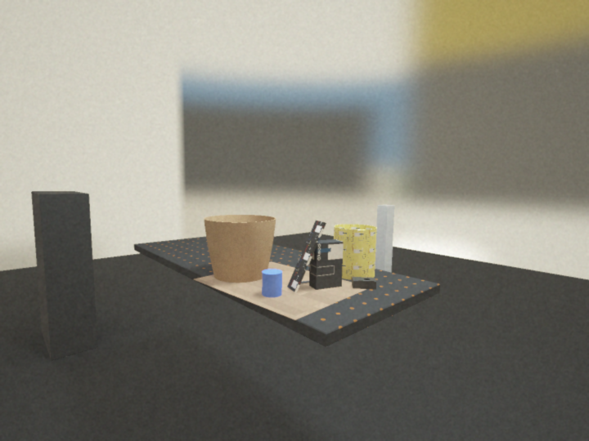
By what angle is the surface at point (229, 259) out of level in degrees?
80 deg
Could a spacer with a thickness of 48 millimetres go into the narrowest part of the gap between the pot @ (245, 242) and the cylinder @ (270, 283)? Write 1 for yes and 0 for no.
1
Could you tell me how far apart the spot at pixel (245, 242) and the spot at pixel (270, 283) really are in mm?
156 millimetres
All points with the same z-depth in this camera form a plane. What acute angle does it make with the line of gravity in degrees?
7 deg
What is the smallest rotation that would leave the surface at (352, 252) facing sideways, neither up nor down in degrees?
0 deg
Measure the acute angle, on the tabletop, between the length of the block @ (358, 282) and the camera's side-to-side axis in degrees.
4 deg
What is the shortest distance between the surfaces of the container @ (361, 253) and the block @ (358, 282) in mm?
50 millimetres
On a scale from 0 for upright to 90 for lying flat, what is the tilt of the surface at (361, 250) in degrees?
0 deg
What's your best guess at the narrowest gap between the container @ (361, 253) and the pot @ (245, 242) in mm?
189 millimetres
